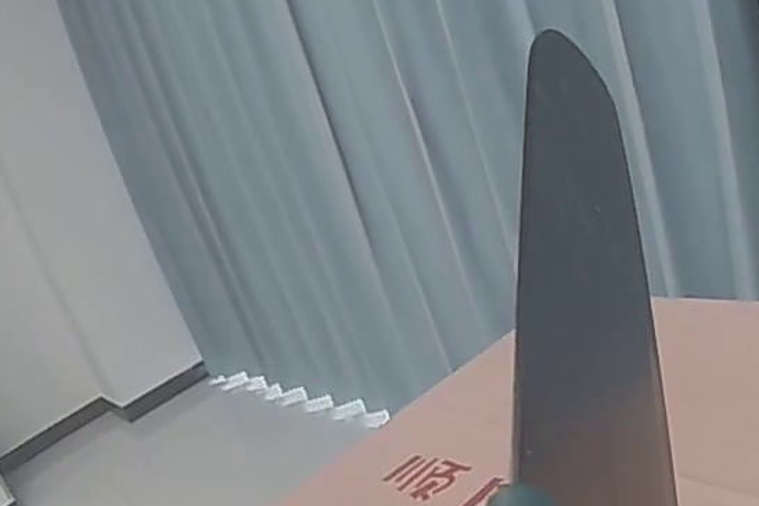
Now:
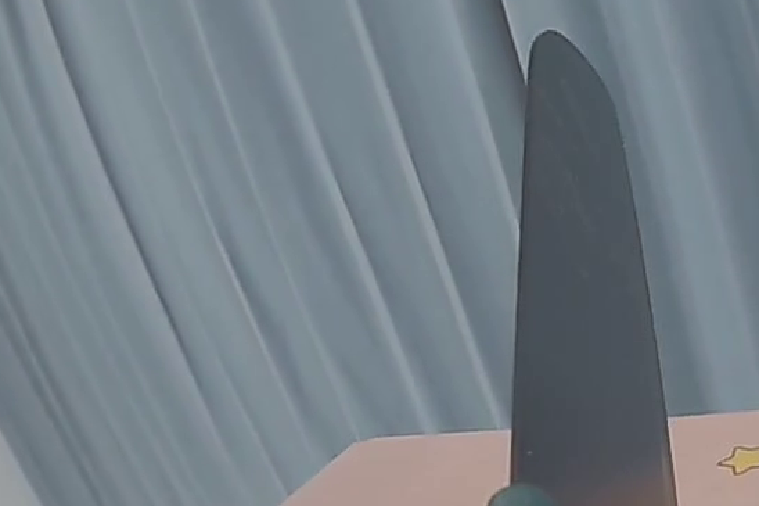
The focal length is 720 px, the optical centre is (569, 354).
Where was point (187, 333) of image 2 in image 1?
[361, 180]
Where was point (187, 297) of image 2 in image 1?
[365, 144]
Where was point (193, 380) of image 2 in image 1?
[361, 226]
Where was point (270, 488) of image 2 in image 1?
[426, 338]
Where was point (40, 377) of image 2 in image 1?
[204, 213]
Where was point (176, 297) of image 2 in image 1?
[354, 143]
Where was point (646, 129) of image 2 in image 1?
out of view
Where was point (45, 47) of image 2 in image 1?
out of view
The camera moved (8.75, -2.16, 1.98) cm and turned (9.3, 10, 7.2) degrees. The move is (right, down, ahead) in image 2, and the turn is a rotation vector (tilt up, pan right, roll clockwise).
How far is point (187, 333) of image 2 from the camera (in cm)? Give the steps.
In image 1: (361, 180)
Lens distortion: too large to triangulate
Estimated depth ≈ 170.3 cm
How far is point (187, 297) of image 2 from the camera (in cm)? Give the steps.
In image 1: (365, 144)
Lens distortion: too large to triangulate
Estimated depth ≈ 164.3 cm
